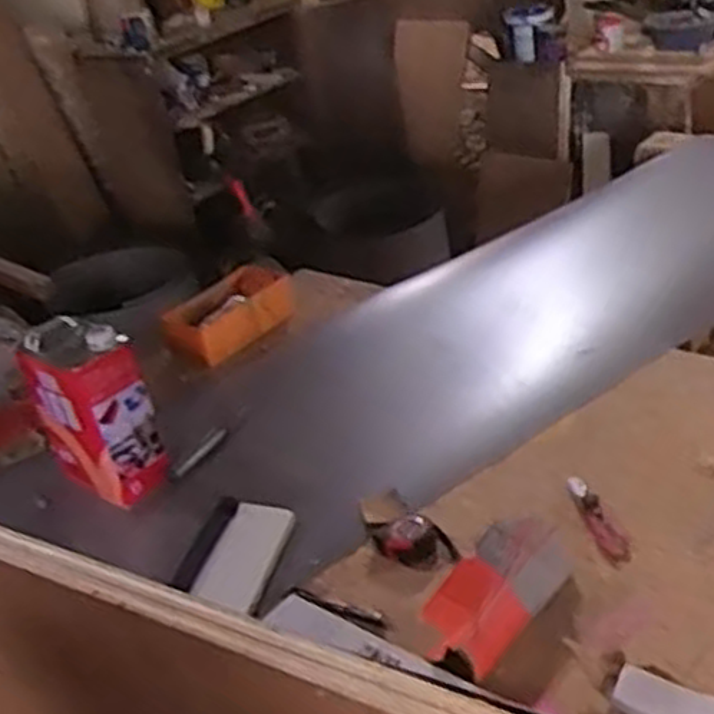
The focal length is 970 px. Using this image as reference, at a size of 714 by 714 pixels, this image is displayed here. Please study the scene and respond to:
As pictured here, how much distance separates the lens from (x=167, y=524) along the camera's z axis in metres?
1.528

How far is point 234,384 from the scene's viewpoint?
1.840 meters

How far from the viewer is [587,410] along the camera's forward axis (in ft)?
4.927

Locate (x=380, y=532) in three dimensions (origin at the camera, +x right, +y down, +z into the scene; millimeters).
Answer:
(32, 235, 1299)

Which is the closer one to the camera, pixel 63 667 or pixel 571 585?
pixel 63 667

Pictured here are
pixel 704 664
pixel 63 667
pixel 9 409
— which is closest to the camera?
pixel 63 667

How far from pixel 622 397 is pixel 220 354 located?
0.768 m

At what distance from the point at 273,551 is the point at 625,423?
55.8 centimetres

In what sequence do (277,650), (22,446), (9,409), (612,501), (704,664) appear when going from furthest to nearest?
1. (9,409)
2. (22,446)
3. (612,501)
4. (704,664)
5. (277,650)

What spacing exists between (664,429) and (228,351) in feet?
2.802

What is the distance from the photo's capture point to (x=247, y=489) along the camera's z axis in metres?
1.578

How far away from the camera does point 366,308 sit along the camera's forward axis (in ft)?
6.506

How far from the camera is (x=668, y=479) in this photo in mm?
1307

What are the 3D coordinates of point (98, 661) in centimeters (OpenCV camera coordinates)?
(-16.7, 19.7, 63.6)

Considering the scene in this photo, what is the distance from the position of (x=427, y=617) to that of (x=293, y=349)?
3.052 ft

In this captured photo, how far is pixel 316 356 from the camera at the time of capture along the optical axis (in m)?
1.915

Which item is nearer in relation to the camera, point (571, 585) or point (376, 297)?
point (571, 585)

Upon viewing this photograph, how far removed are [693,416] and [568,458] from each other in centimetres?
19.7

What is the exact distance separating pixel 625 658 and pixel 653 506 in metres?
0.300

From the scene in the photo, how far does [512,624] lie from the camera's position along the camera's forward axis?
1.108 m

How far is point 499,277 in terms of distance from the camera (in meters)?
2.021

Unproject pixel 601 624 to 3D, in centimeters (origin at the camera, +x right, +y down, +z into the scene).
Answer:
(28.1, 30.7, 110.0)

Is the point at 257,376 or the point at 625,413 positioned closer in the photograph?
the point at 625,413
